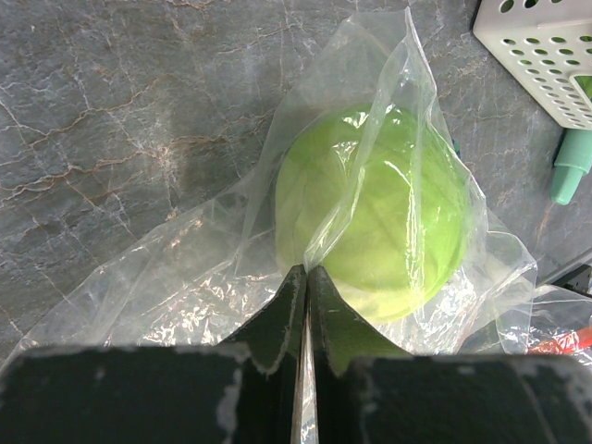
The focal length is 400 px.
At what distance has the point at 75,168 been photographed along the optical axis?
152 millimetres

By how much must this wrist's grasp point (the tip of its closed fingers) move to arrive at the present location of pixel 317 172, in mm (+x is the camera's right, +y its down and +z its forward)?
(4, -38, 1)

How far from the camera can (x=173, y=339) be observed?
19.3cm

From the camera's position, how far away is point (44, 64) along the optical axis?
0.139 meters

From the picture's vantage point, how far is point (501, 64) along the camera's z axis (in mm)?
299

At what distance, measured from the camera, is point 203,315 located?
20.0cm

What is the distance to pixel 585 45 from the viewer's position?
0.724ft

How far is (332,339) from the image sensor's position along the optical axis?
81 millimetres

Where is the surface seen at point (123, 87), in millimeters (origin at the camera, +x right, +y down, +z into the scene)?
(-66, -51, 155)

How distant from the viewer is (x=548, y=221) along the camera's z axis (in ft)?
1.411

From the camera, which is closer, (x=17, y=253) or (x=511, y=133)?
(x=17, y=253)

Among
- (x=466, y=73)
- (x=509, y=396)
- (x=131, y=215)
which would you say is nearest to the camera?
(x=509, y=396)

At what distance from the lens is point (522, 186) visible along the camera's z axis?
14.56 inches

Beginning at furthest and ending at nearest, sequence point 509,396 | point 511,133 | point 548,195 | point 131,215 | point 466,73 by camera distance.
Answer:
1. point 548,195
2. point 511,133
3. point 466,73
4. point 131,215
5. point 509,396

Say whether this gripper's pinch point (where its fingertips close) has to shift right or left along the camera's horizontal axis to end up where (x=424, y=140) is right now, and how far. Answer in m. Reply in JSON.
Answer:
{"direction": "right", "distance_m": 0.045}

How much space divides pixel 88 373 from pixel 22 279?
0.146 meters

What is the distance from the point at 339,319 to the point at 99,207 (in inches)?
4.48

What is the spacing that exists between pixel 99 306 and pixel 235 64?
119mm

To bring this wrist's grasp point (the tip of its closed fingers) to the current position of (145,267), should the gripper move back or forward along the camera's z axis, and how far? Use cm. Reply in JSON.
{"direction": "forward", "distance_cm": 2.8}

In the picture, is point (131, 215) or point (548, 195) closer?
point (131, 215)

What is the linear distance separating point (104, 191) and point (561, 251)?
0.517 meters

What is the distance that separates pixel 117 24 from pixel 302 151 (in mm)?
82

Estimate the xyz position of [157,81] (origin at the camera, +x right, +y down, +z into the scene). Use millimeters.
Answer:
(-55, -56, 161)

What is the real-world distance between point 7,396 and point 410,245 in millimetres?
129

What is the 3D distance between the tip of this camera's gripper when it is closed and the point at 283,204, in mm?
30

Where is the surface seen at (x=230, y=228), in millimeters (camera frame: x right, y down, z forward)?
(-32, 3, 197)

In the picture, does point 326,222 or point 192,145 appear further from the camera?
point 192,145
